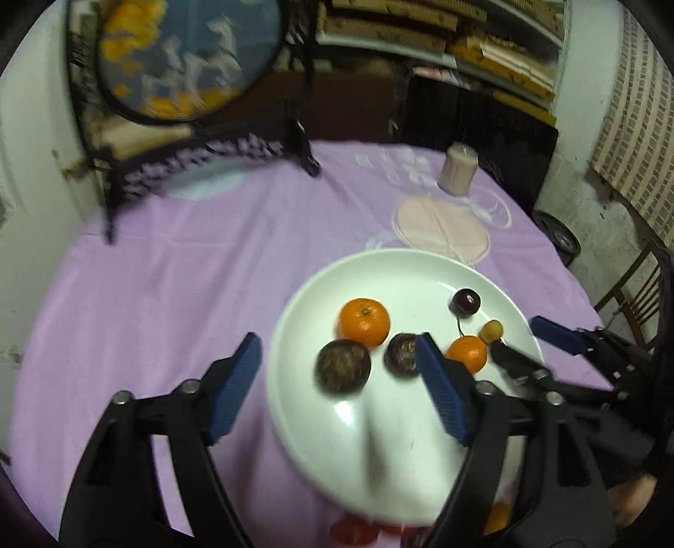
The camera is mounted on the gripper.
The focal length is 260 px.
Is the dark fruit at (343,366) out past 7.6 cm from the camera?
yes
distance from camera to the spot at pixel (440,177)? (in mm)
The camera is 463 mm from the spot at pixel (440,177).
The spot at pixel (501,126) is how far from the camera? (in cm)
92.3 cm or so.
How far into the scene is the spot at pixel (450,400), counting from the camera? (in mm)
The camera is 73 mm from the spot at pixel (450,400).
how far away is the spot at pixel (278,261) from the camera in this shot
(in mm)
The depth is 288 mm.
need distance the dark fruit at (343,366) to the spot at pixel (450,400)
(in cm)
Best guess: 11.5 cm.
